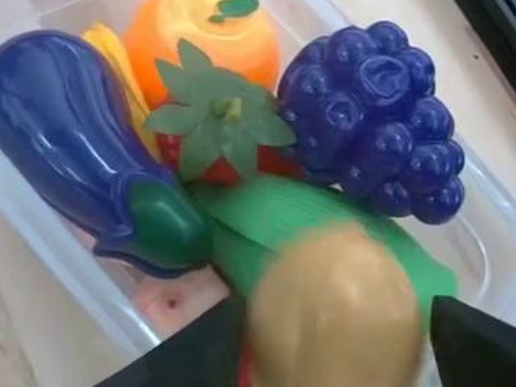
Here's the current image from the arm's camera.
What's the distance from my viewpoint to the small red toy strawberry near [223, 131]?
I'd say 4.9 in.
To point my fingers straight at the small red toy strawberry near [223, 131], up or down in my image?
Up, in the image.
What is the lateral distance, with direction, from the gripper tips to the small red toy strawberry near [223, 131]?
My estimate is 1.1 in left.
